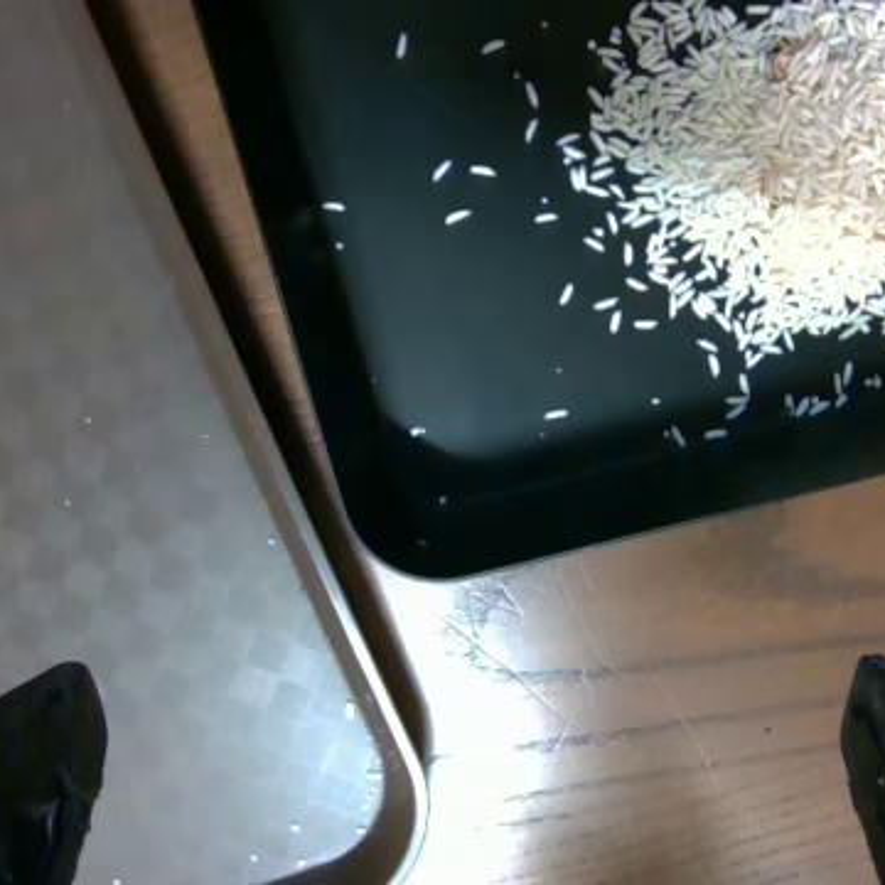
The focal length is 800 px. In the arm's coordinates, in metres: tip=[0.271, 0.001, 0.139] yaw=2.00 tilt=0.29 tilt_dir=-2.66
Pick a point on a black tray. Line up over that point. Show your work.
Black tray: pixel (446, 347)
Going straight down, the gripper lands at: (467, 486)
Offset right in the picture ≈ -0.007 m
Offset up in the picture ≈ 0.042 m
Picture right, in the arm's axes = (cos(yaw), sin(yaw)) = (cos(2.00), sin(2.00)) = (-0.416, 0.909)
Picture up, in the arm's axes = (-sin(yaw), cos(yaw)) = (-0.909, -0.416)
Move = offset right * picture right + offset up * picture up = -0.007 * (-0.416, 0.909) + 0.042 * (-0.909, -0.416) = (-0.035, -0.024) m
Target = tip + move = (0.271, 0.001) + (-0.035, -0.024) = (0.236, -0.023) m
Distance to move = sqrt((-0.035)^2 + (-0.024)^2) = 0.042 m
Lined up already (within 0.02 m)? 0.042 >= 0.02, so no
